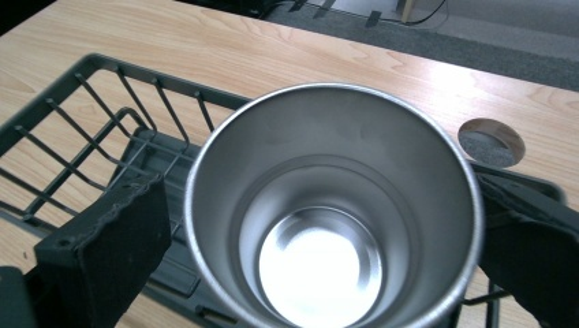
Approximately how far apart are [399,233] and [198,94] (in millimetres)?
111

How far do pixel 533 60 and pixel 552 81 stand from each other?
12.1cm

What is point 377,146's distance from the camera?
103 millimetres

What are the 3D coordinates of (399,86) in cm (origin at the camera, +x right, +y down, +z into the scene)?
(10.4, -7.2, 27.9)

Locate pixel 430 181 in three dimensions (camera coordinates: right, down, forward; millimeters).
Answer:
(44, 5, 92)

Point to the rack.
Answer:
(83, 123)

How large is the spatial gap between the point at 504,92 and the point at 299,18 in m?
1.382

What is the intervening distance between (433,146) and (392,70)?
0.228m

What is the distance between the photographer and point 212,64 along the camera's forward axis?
12.36 inches

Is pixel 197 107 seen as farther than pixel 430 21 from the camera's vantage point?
No

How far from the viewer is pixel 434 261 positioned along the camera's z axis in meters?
0.076

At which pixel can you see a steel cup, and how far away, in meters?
(328,205), 0.123 meters

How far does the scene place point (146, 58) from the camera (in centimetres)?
32.8

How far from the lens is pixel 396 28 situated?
1383mm

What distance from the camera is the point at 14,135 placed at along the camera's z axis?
142 mm

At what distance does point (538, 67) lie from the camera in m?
1.191

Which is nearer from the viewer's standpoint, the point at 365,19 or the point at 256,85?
the point at 256,85

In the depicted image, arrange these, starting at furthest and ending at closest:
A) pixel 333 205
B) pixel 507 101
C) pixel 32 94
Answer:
pixel 32 94
pixel 507 101
pixel 333 205

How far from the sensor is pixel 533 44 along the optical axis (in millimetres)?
1260
